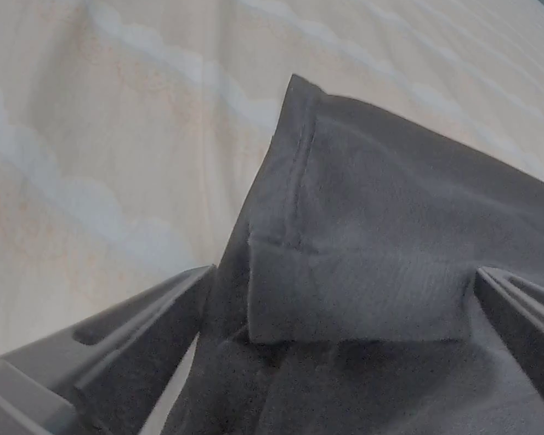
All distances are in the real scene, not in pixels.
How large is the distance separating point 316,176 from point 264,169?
0.83 inches

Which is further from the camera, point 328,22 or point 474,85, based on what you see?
point 474,85

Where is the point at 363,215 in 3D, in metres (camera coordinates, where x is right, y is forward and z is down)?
(0.036, 0.112, 0.000)

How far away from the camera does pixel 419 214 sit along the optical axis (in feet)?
0.382

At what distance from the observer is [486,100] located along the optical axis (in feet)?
0.570

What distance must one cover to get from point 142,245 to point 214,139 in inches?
1.93

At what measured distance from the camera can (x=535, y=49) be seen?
274 mm

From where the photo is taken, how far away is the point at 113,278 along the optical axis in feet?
0.306

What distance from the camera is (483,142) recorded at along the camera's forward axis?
0.155 metres

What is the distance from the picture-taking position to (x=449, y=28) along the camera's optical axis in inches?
7.93

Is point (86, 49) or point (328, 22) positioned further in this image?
point (328, 22)

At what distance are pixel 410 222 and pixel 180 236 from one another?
3.58 inches

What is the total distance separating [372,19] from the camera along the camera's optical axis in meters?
0.170

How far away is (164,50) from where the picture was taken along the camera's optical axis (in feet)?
0.399

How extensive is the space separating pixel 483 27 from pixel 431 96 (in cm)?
22.6

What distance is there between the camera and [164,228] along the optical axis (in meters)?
0.102

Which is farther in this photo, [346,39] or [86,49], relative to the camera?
[346,39]

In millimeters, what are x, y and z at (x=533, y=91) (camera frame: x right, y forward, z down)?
(290, 209, -127)

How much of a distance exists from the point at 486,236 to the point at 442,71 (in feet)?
0.440

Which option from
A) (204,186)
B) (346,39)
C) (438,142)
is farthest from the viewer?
(346,39)

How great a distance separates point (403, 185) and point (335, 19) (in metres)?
0.128

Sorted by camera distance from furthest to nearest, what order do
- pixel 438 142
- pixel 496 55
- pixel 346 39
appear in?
pixel 496 55 > pixel 346 39 > pixel 438 142

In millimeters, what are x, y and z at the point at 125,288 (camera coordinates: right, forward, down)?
(-48, 93, 24)
